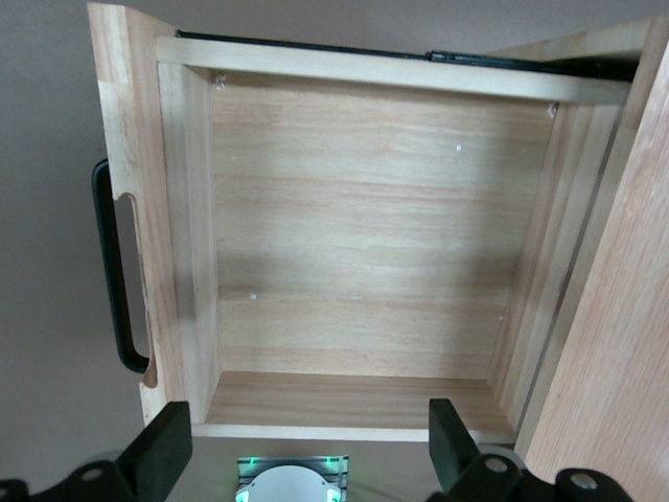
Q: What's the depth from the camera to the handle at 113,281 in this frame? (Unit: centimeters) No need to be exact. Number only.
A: 28
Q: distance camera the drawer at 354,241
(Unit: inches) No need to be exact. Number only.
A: 13
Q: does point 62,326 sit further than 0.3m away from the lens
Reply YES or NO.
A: YES
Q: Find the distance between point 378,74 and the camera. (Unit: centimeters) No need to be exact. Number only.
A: 23
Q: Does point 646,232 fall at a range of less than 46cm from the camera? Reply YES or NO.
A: YES
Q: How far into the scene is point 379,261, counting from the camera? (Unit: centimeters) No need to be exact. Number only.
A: 35
